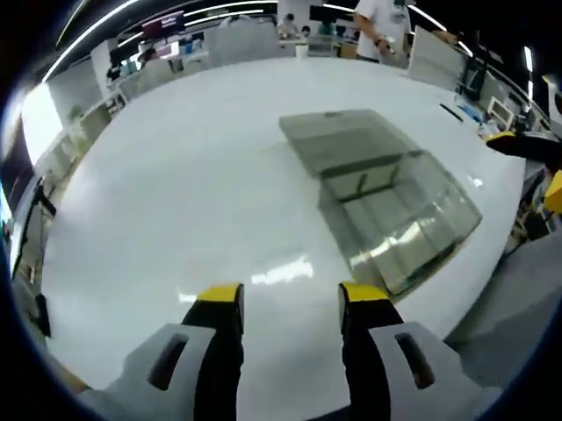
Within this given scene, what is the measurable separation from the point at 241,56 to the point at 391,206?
3.743 ft

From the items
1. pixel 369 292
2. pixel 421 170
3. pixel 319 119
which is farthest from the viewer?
pixel 319 119

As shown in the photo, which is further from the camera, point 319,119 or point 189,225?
point 319,119

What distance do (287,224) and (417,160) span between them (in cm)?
18.1

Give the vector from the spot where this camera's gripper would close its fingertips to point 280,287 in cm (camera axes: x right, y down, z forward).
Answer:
(-0.4, 1.9, 2.1)

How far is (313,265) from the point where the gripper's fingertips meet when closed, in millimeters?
41

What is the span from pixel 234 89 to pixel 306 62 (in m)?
0.49

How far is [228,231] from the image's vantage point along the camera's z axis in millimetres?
178

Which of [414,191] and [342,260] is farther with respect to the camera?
[414,191]

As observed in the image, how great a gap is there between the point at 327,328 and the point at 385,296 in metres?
0.07

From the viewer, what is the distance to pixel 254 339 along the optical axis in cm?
11.7

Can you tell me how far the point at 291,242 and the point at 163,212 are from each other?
0.16 m

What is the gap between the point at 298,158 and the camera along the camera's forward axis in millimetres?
242

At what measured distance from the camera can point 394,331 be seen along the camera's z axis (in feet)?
0.17

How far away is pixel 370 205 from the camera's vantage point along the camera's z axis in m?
0.19

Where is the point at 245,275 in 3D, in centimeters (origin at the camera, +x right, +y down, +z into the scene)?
(-3.8, 6.2, 15.1)

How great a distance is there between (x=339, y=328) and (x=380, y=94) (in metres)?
0.57

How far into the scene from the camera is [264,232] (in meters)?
0.18

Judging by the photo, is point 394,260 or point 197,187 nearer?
point 394,260

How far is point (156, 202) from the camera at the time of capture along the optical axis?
0.661ft

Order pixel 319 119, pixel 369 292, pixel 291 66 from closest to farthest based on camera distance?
pixel 369 292 < pixel 319 119 < pixel 291 66

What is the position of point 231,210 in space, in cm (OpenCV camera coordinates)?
(-6.1, 0.7, 19.3)

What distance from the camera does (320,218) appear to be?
0.18 metres

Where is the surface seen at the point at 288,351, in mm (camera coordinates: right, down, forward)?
(0, 114, 112)

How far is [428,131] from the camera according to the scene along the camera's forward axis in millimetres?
315

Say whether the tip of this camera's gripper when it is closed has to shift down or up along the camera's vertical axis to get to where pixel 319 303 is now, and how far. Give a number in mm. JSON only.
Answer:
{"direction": "down", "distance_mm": 31}

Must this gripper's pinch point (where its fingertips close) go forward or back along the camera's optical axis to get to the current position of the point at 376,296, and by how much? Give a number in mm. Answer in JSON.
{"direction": "back", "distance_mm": 43}
